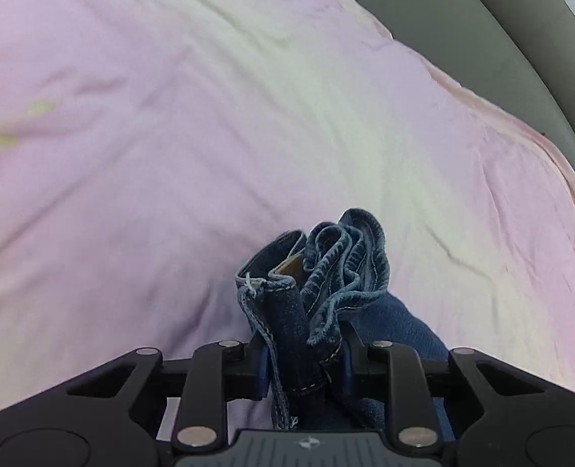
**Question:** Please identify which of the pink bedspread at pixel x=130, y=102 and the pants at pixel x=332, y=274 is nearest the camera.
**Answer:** Pretty sure it's the pants.

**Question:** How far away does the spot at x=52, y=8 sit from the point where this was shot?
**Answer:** 23.0 centimeters.

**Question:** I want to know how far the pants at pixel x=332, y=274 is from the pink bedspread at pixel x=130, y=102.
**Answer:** My estimate is 20.0 centimeters.

